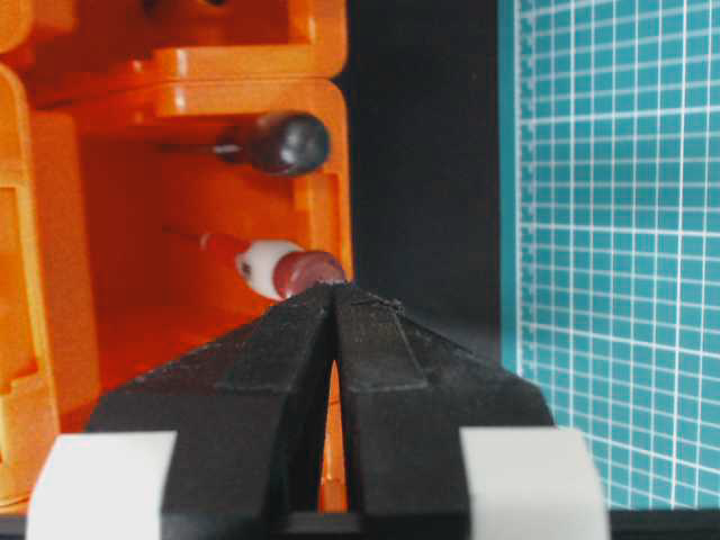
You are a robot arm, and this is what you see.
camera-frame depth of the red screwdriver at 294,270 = 0.200 m
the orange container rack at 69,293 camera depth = 0.196 m
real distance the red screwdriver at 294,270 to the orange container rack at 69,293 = 0.062 m
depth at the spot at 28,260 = 0.169 m
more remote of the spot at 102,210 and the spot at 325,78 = The spot at 102,210
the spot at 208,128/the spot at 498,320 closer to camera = The spot at 208,128
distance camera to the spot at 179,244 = 0.352 m
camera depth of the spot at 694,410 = 0.296 m
